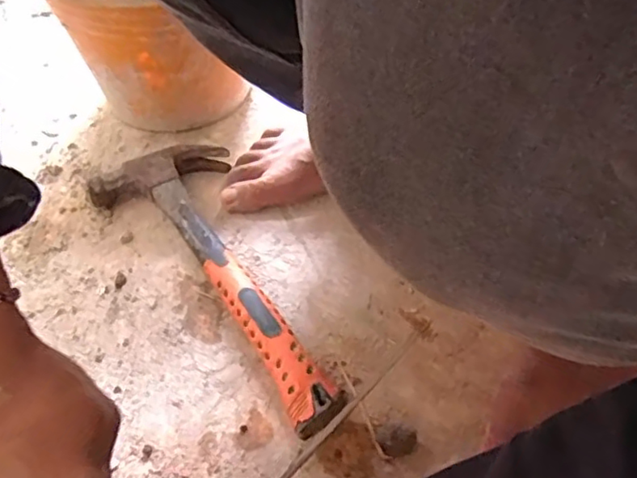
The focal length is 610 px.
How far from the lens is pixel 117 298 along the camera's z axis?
48.6cm

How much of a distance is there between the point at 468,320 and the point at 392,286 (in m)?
0.06

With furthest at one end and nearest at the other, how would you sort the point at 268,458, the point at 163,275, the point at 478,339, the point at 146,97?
the point at 146,97 > the point at 163,275 > the point at 478,339 > the point at 268,458

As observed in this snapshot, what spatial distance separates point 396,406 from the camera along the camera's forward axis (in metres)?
0.41

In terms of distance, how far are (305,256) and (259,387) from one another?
0.408 feet

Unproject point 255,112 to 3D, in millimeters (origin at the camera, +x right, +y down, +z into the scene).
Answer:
(-67, -133, 640)

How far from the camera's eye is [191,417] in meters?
0.42

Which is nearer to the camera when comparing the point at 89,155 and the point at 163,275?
the point at 163,275

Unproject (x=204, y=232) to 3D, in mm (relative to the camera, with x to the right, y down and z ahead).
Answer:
(-95, -5, 503)

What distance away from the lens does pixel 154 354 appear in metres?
0.45

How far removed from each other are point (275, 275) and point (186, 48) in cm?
21.7

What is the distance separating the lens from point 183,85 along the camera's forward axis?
1.870ft

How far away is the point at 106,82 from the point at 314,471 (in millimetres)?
415

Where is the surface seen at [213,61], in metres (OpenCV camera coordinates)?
(-0.100, -0.167, 0.575)

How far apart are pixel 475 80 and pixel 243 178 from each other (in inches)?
18.53

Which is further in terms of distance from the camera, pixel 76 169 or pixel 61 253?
pixel 76 169

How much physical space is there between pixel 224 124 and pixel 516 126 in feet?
1.87

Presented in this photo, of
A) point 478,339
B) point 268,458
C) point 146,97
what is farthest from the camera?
point 146,97

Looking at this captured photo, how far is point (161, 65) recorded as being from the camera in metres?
0.55

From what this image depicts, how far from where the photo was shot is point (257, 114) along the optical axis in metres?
0.64

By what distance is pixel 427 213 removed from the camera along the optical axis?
0.11 metres

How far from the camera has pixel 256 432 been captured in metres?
0.41

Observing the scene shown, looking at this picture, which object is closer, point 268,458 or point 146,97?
point 268,458
